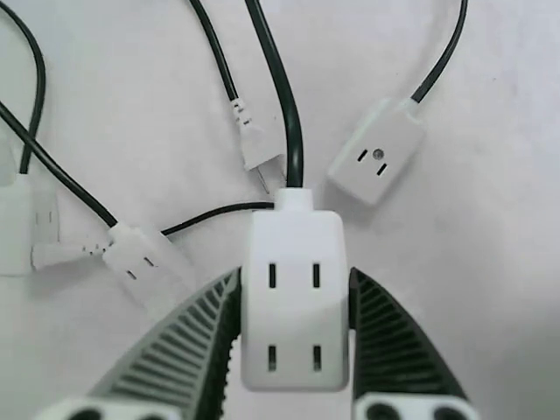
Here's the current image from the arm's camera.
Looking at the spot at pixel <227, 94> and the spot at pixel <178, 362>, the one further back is the spot at pixel <227, 94>.
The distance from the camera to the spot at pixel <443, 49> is 21.0 centimeters.
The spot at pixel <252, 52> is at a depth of 22.1 centimeters.
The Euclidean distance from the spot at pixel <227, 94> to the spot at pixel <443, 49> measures 11.9 centimeters.
